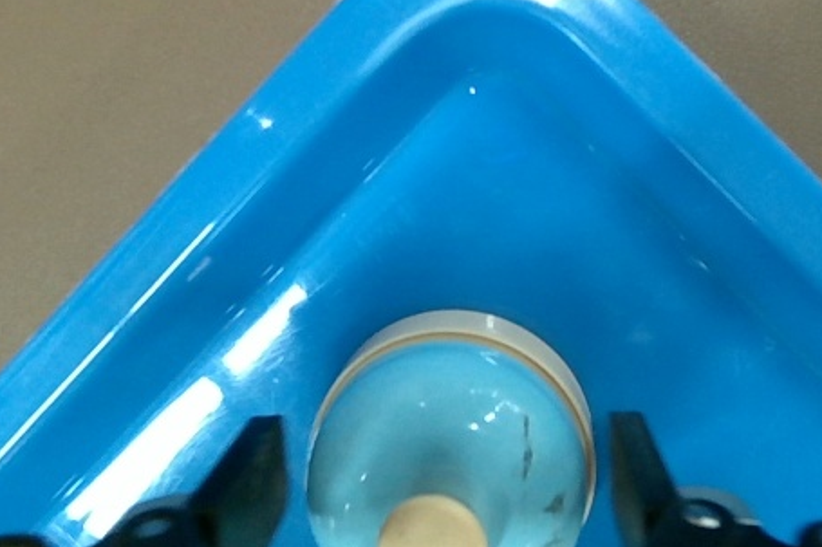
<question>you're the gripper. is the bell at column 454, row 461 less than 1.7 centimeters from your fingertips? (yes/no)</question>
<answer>No</answer>
